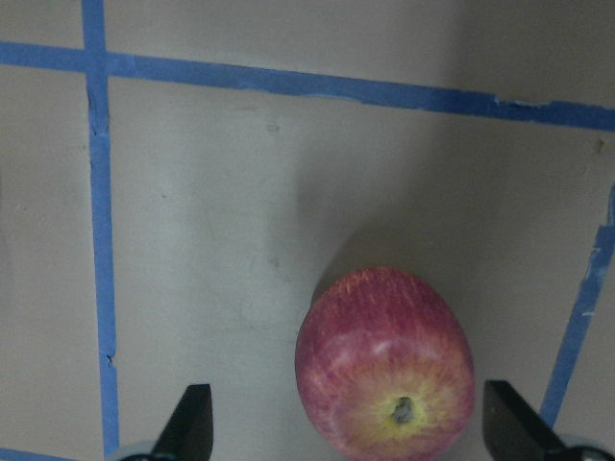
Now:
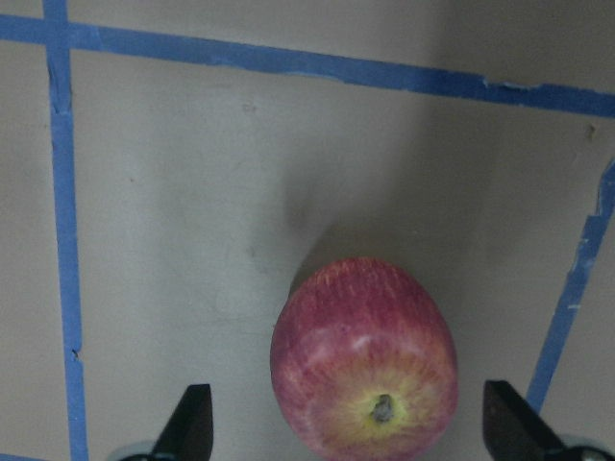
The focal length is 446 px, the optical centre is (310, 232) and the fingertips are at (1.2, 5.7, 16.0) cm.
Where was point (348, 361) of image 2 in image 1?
[370, 365]
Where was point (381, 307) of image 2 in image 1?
[400, 315]
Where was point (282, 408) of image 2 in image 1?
[307, 410]
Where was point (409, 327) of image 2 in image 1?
[427, 333]
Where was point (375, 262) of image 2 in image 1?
[393, 272]
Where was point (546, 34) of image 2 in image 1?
[555, 54]
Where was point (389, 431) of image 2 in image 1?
[409, 432]
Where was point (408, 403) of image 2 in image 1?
[427, 405]
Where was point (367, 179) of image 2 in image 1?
[384, 192]
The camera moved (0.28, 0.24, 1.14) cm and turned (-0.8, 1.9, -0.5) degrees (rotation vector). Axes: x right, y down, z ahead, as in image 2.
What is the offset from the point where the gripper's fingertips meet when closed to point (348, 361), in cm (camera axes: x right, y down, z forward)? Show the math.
Same point in image 1: (370, 365)
Lens distortion: small
Without the rotation = (370, 365) rotated by (0.8, -1.9, 0.5) degrees = (354, 358)
Disparity in x = 354 - 348 = 6 px, too small to triangulate
Estimated depth ≈ 15.3 cm
Right of the camera = (x - centre x) × depth / focal length = (348 - 310) × 15.3 / 446 = 1.3 cm
Down from the camera = (y - centre y) × depth / focal length = (361 - 232) × 15.3 / 446 = 4.4 cm
Offset = (right, down, depth) - fingertips = (1.3, 4.4, 15.3) - (1.2, 5.7, 16.0) = (0.1, -1.3, -0.7) cm
Between the fingers? maybe
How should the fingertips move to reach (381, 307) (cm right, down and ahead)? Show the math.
Same point in image 1: (400, 315)
Lens distortion: small
Without the rotation = (400, 315) rotated by (0.8, -1.9, 0.5) degrees = (384, 309)
Disparity in x = 384 - 381 = 3 px, too small to triangulate
Estimated depth ≈ 16.2 cm
Right of the camera = (x - centre x) × depth / focal length = (381 - 310) × 16.2 / 446 = 2.6 cm
Down from the camera = (y - centre y) × depth / focal length = (307 - 232) × 16.2 / 446 = 2.7 cm
Offset = (right, down, depth) - fingertips = (2.6, 2.7, 16.2) - (1.2, 5.7, 16.0) = (1.4, -3.0, 0.2) cm
Between the fingers? no
